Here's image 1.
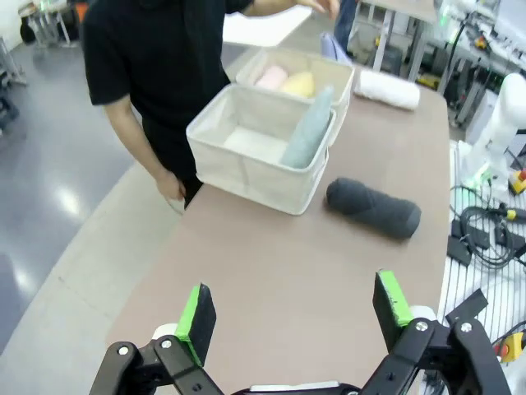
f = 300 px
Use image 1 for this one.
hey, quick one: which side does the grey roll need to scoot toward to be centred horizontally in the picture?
Left
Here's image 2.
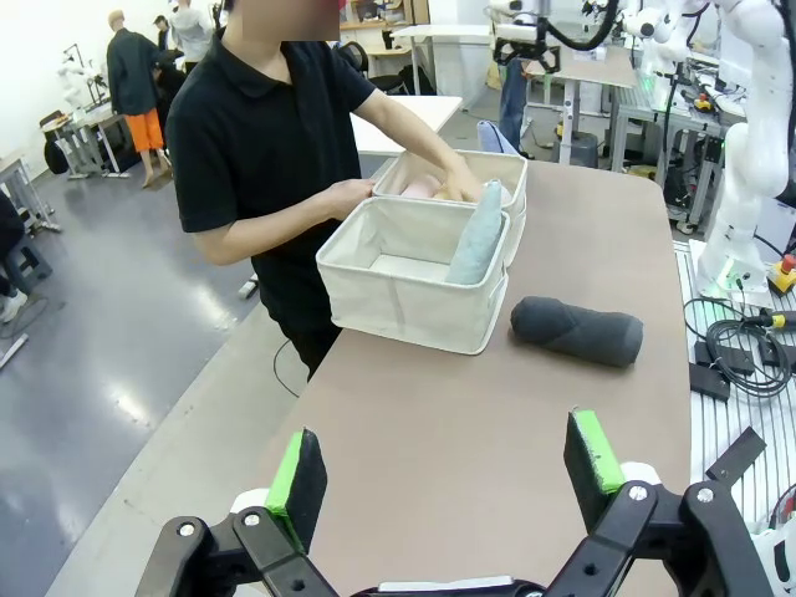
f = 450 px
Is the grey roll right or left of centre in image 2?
Right
